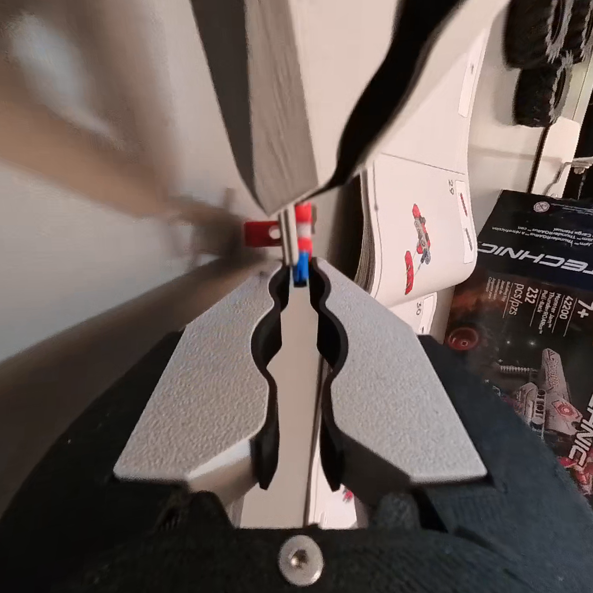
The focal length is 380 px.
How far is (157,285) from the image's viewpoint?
0.409ft

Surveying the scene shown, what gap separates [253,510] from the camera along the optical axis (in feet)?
0.663

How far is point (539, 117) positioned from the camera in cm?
30.3

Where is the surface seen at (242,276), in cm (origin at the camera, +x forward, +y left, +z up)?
(15.0, 2.1, 0.8)

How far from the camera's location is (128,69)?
3.95 inches

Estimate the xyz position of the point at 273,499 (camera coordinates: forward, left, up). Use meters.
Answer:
(0.213, 0.013, -0.113)

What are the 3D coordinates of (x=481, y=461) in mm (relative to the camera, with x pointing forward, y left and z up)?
(66, -32, -28)

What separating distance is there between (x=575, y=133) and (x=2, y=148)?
59.8 centimetres

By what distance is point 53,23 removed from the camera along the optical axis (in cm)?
8.7

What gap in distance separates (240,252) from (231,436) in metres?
0.087

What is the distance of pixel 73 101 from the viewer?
94mm

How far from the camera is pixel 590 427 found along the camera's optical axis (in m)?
0.280

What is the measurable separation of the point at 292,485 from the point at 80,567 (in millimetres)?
188

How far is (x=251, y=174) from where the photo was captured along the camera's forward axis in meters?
0.073

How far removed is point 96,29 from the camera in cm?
9.3

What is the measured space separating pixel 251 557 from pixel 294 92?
6.1cm
